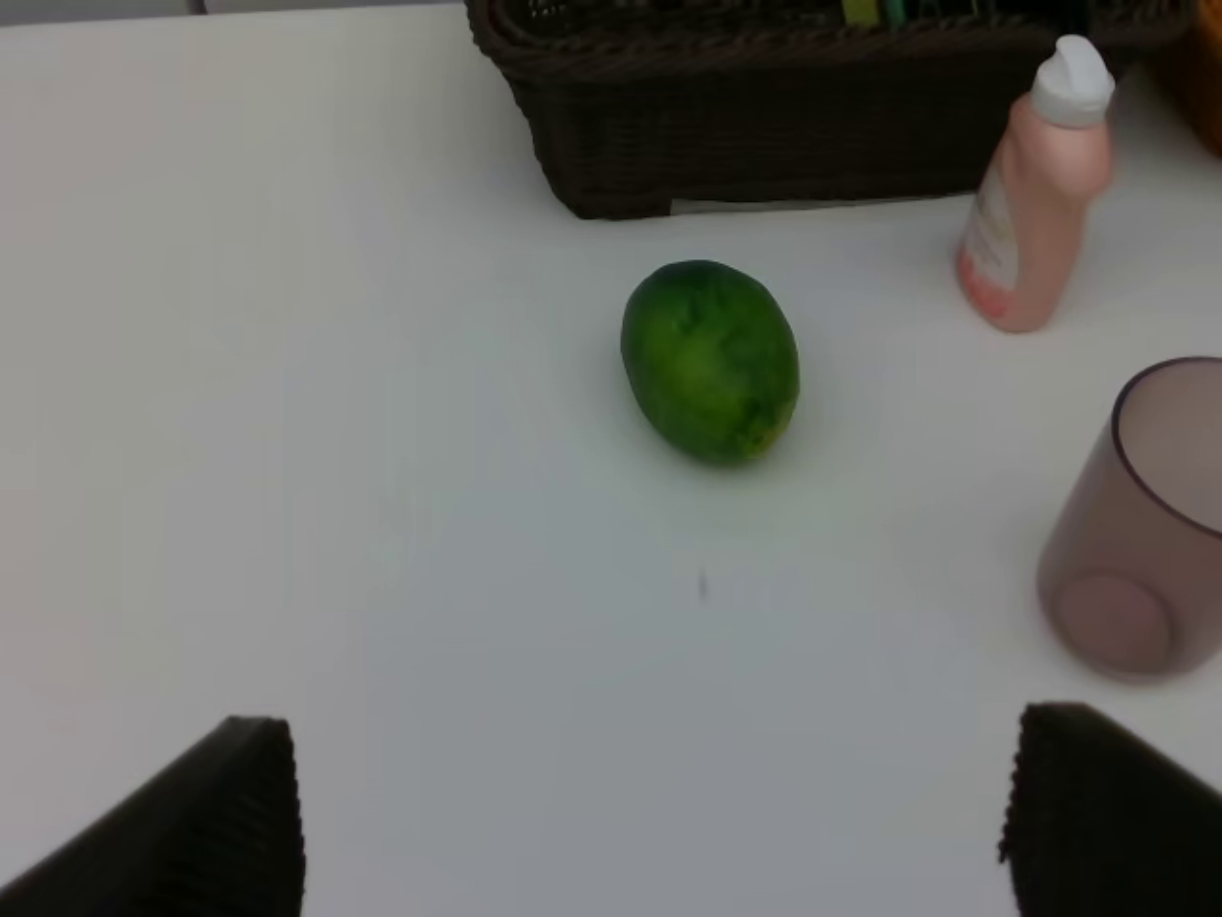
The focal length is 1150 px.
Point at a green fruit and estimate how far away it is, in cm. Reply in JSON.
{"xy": [711, 360], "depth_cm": 42.1}
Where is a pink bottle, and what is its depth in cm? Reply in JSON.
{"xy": [1032, 193], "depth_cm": 44.0}
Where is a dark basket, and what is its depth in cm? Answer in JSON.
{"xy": [764, 136], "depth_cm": 49.5}
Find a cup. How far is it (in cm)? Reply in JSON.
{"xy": [1142, 528], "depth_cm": 33.6}
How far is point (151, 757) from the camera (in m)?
0.378
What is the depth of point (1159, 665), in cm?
38.2
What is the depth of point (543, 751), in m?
0.382
